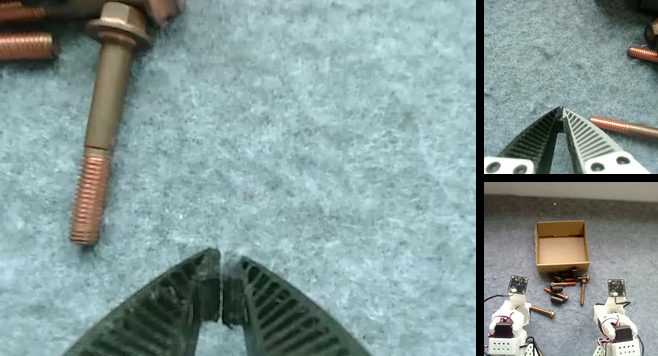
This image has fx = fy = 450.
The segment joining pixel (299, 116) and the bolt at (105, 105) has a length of 6.0 centimeters.
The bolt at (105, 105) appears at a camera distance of 14.0 centimeters.
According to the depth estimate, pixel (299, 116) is 14.2 centimeters from the camera.
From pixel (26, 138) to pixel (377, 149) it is 11.3 centimeters.
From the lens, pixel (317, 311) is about 10.1 centimeters away.
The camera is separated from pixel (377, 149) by 13.9 centimeters.
